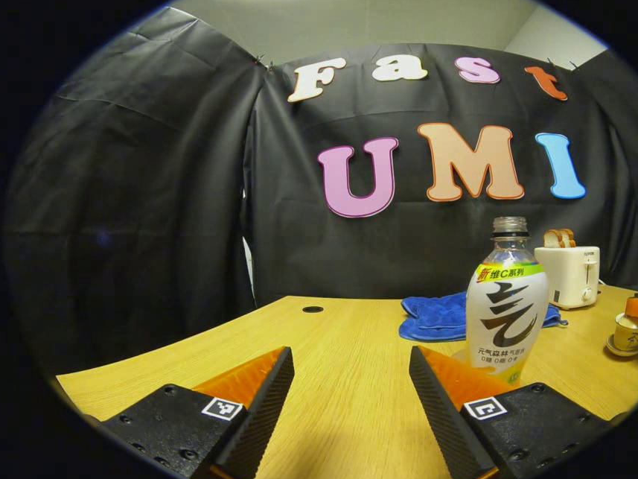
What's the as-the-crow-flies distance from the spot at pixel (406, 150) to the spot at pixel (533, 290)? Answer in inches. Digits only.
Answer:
30.6
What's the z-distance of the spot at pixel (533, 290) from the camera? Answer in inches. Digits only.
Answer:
4.3
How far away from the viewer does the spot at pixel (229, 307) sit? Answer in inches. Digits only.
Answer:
30.0
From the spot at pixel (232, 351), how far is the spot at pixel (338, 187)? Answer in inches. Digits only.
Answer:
27.7
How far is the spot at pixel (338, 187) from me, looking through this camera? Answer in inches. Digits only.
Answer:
33.8
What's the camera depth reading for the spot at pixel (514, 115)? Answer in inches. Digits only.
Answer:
23.3
